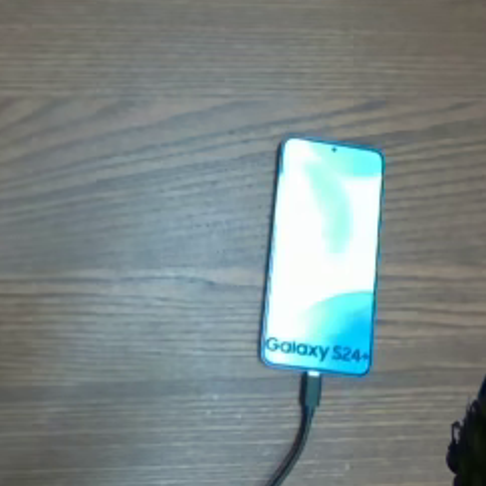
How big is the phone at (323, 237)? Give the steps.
True size ≈ 15.6 cm
Edges: (315, 370), (329, 144)
Size in pixels = √((329 - 315)² + (370 - 144)²) = 226 px
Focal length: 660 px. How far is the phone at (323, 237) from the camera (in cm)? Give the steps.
Depth = focal length × true size / size in pixels = 660 × 15.6 / 226 = 45.6 cm
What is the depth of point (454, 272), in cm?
46.2
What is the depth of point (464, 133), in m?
0.484
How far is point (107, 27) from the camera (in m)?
0.470
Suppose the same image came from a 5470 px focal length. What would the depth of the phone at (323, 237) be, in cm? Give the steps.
Depth = focal length × true size / size in pixels = 5470 × 15.6 / 226 = 377.6 cm
